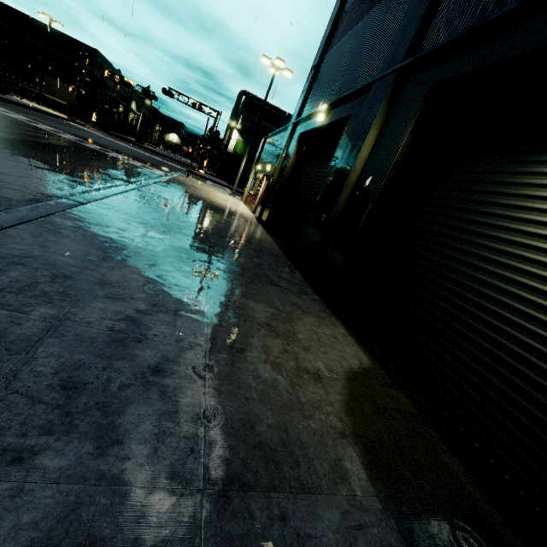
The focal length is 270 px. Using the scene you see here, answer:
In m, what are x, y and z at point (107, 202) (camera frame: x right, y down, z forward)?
(-3.70, -1.57, 6.09)

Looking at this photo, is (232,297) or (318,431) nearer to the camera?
(318,431)

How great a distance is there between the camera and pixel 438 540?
1.80 metres

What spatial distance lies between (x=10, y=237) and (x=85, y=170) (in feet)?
27.3

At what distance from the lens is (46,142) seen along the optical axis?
12305mm

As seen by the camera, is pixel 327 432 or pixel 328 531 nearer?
pixel 328 531

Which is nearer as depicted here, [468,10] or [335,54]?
[468,10]

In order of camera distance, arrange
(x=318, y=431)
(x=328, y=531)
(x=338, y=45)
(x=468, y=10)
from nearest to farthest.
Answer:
(x=328, y=531), (x=318, y=431), (x=468, y=10), (x=338, y=45)

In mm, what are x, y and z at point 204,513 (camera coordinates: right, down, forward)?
(-359, 1251, 1428)

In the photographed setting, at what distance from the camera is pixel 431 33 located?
5391mm

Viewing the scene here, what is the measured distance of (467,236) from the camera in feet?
12.5

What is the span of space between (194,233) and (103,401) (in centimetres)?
522

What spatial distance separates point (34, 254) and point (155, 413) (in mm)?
2502

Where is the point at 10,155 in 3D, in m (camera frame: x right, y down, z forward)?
(-7.42, -3.34, 7.72)

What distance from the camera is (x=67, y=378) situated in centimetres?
183

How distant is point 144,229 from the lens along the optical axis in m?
5.41

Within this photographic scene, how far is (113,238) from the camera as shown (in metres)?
4.34

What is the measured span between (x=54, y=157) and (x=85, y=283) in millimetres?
9983

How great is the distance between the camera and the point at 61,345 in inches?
80.6

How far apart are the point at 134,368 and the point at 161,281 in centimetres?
170

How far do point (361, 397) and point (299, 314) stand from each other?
176 centimetres

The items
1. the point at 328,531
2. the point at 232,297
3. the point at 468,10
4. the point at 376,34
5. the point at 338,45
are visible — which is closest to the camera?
the point at 328,531

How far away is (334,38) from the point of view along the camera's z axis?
11602 mm
